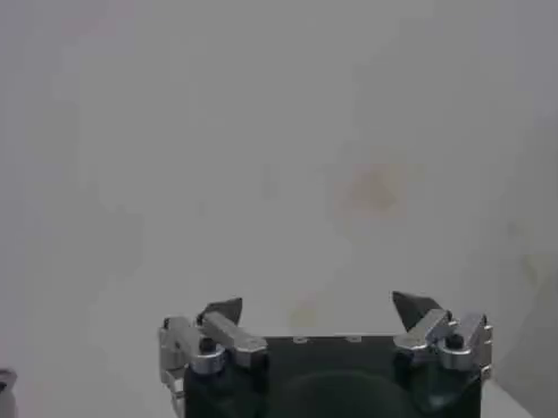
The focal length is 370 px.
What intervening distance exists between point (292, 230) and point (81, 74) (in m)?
0.415

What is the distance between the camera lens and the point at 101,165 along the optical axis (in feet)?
1.980

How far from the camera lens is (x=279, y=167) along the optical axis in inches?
23.98

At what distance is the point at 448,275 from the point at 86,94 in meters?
0.662

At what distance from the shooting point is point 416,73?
609mm

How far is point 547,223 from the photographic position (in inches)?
24.37

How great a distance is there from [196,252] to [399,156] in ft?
1.220

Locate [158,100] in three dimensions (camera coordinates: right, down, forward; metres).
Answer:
(-0.191, -0.172, 0.601)

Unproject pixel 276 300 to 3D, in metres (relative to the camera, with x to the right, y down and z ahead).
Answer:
(-0.003, 0.151, 0.612)

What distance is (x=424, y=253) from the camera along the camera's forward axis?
2.021ft

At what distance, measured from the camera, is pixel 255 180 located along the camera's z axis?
60.9cm

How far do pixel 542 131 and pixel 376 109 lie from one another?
29.8 centimetres

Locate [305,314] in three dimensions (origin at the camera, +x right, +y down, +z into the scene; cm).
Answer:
(4.4, 17.4, 61.3)

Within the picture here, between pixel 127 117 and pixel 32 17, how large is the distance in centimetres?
21.0

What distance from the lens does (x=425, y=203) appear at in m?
0.615

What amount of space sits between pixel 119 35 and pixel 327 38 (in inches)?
12.97

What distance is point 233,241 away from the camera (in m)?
0.610

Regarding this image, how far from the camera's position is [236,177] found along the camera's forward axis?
608mm
